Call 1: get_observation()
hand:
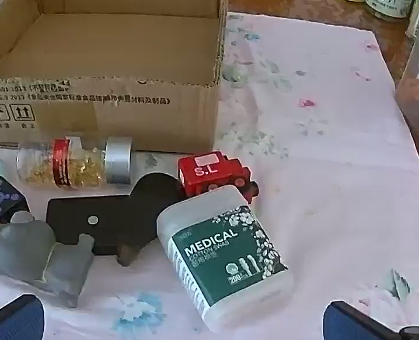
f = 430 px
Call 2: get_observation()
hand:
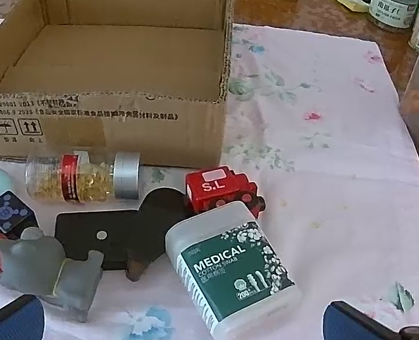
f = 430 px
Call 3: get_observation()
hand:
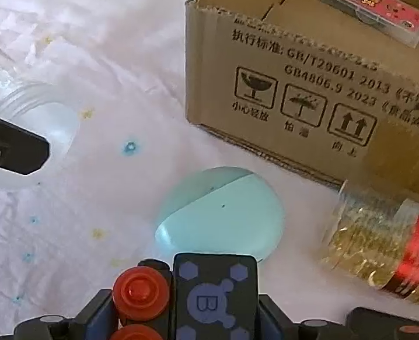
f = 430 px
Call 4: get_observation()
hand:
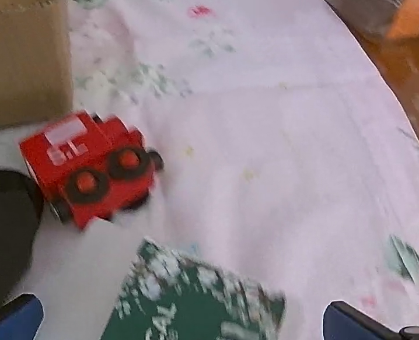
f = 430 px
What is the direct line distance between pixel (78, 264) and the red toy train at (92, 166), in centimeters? ~4.3 cm
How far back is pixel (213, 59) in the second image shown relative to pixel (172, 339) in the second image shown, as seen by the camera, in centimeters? ~20.5 cm
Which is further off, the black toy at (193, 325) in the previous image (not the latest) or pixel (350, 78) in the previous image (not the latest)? pixel (350, 78) in the previous image (not the latest)
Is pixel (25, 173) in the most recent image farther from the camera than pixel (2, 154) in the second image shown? no
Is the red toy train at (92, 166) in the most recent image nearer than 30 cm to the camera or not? yes
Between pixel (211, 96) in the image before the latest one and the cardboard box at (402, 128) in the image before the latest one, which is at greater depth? pixel (211, 96) in the image before the latest one
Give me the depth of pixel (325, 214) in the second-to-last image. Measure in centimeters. ~21.1 cm
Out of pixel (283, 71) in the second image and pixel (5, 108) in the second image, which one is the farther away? pixel (283, 71) in the second image
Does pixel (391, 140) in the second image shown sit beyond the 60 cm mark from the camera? no
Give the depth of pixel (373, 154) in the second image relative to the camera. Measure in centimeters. ~41.0 cm
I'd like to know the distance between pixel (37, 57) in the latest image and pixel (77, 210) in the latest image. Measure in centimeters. ~7.2 cm
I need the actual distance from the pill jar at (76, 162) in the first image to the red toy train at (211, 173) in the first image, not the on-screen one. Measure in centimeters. ~10.2 cm
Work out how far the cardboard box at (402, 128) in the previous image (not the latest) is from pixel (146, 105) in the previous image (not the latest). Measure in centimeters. ~14.1 cm
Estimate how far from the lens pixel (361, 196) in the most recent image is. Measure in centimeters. ~22.3 cm
